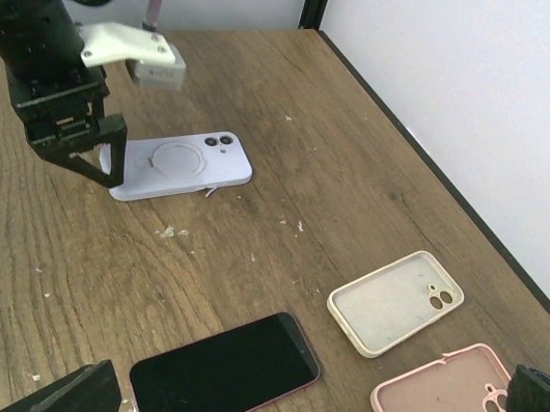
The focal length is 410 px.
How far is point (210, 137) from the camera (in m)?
0.474
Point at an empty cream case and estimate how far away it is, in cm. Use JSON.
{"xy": [396, 302], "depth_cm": 42.5}
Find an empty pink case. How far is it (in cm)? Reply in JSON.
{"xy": [443, 403], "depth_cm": 37.7}
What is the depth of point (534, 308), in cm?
48.4
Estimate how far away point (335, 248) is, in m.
0.450
